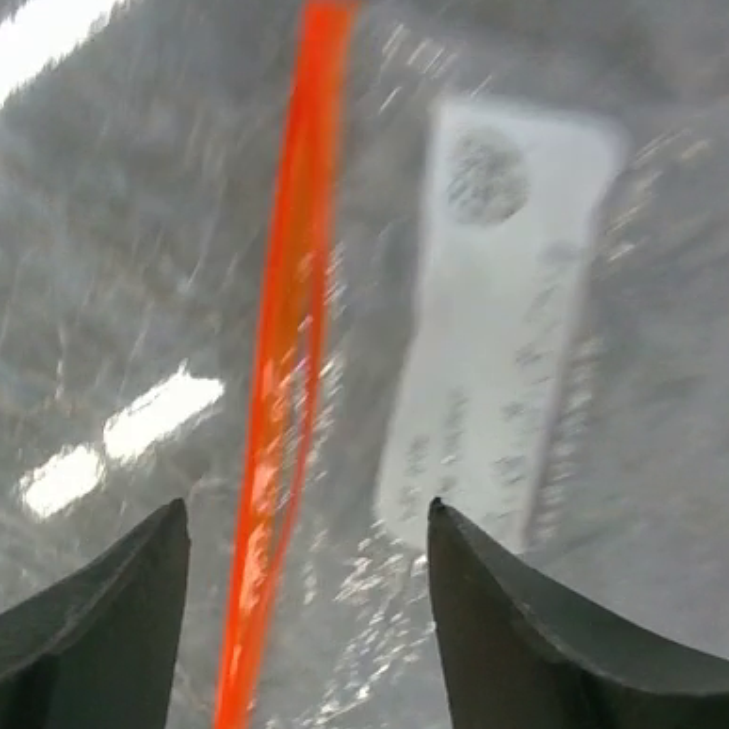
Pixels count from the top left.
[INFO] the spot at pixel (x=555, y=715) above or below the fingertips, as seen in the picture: Below.
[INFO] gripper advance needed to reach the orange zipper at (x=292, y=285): 9.2 centimeters.
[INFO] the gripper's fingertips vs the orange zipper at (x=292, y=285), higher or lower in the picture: Lower.
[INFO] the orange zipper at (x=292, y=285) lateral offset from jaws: 0.4 centimeters left.
